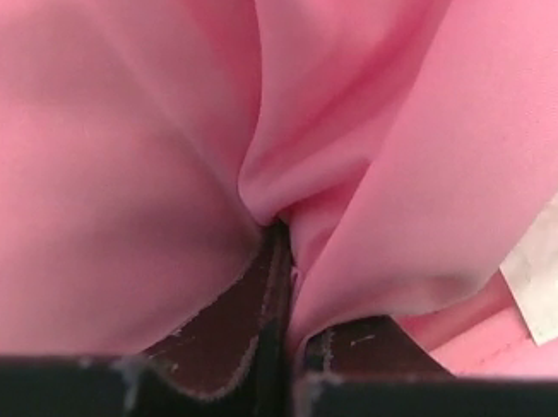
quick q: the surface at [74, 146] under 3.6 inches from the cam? No.
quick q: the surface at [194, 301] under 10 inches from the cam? Yes.
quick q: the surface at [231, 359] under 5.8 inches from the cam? Yes.
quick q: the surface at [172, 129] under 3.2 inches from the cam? No.
